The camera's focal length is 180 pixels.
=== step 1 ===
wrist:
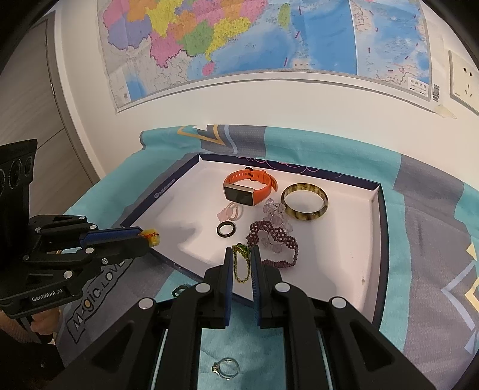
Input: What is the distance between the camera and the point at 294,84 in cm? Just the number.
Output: 24.6
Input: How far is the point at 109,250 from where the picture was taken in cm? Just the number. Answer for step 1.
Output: 10.8
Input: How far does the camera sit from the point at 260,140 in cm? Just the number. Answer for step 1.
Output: 32.9
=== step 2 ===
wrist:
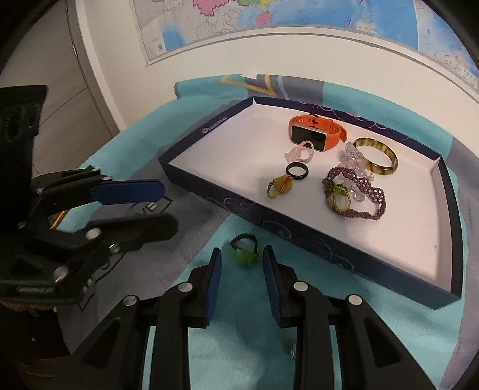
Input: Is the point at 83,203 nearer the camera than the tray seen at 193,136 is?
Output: yes
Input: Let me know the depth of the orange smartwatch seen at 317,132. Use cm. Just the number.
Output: 17.0
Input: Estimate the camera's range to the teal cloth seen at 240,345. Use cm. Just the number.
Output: 9.0
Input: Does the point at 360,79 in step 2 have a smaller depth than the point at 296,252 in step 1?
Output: no
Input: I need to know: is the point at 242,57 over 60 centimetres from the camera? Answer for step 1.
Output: no
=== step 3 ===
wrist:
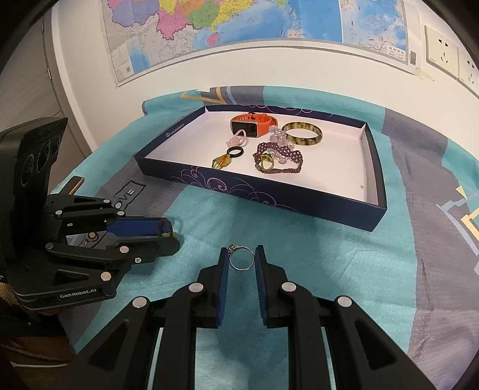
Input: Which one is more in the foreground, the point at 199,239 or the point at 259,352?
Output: point at 259,352
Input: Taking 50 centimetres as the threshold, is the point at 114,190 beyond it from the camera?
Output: no
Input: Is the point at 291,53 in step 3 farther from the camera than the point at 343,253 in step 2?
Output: yes
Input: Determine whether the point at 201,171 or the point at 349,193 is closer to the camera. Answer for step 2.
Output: point at 349,193
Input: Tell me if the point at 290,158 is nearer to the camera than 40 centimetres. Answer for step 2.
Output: yes
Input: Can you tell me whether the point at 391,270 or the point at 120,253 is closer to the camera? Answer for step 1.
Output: point at 120,253
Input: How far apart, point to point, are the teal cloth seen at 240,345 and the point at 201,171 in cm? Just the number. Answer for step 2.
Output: 16.7
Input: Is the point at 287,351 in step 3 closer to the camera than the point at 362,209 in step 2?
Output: yes
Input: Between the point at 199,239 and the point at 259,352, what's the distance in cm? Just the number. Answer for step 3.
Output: 10.3
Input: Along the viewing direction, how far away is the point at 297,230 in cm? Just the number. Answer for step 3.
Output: 14.7
